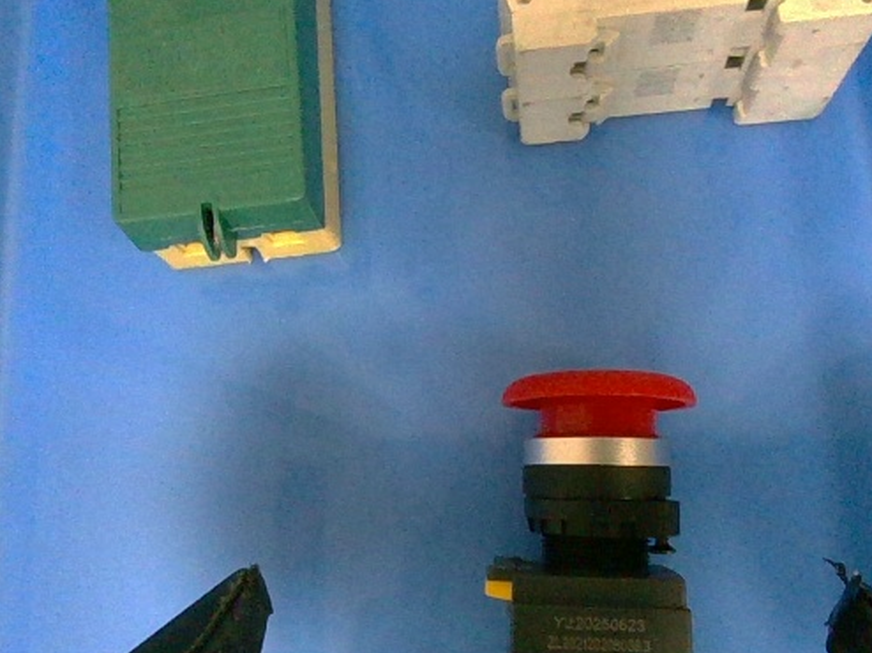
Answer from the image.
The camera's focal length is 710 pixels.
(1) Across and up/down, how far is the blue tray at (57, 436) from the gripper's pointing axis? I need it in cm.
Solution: The gripper should go 11.4 centimetres to the left and 2.0 centimetres down.
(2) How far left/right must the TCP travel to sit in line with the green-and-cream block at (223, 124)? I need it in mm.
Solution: Approximately 64 millimetres to the left.
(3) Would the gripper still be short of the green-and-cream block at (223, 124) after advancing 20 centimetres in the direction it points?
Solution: no
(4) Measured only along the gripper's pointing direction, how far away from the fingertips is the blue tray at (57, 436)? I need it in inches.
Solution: That'd be 2.9 inches.
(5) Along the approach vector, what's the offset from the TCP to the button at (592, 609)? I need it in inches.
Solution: Still 0.6 inches.
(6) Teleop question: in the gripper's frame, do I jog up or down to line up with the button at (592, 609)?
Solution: In the tool frame, the vertical direction toward the button at (592, 609) is down.
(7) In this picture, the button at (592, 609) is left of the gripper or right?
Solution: Right, I think.
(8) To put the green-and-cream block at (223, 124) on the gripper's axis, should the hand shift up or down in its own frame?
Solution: You'd move up.
